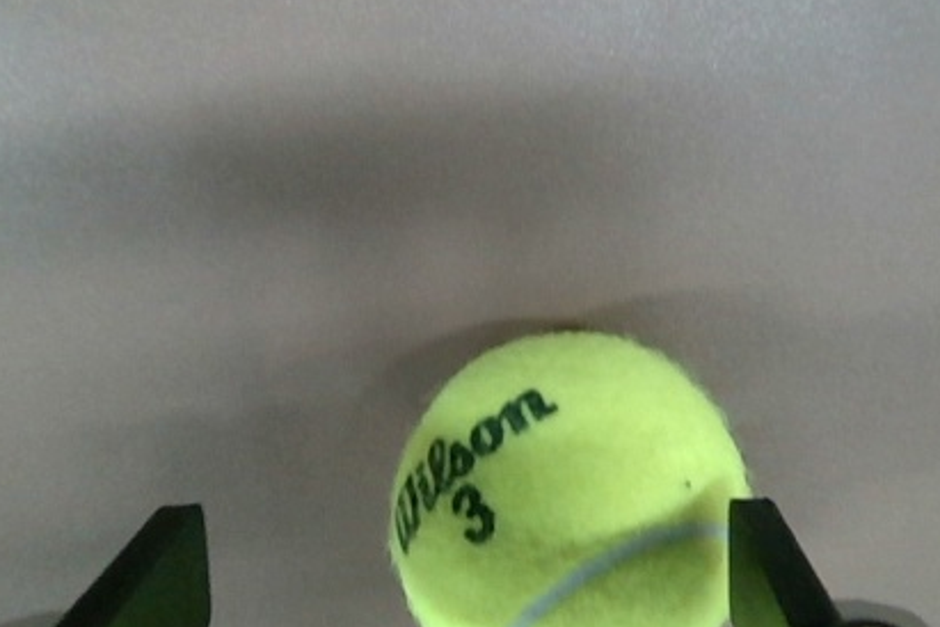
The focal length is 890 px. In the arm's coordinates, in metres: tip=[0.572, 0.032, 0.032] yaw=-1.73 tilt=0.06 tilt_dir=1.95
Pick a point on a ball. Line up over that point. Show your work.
Ball: at (568, 520)
Going straight down, the gripper lands at: (468, 518)
Error right in the image ≈ 0.018 m
Error up in the image ≈ 0.008 m
Image right, in the arm's axes = (cos(yaw), sin(yaw)) = (cos(-1.73), sin(-1.73)) = (-0.159, -0.987)
Image up, in the arm's axes = (-sin(yaw), cos(yaw)) = (0.987, -0.159)
Move = error right × image right + error up × image up = 0.018 × (-0.159, -0.987) + 0.008 × (0.987, -0.159) = (0.005, -0.019) m
Target = tip + move = (0.572, 0.032) + (0.005, -0.019) = (0.577, 0.013) m
Distance to move = √(0.005² + (-0.019)²) = 0.01965 m
Lined up before the move (within 0.02 m)? 0.01965 < 0.02, so yes
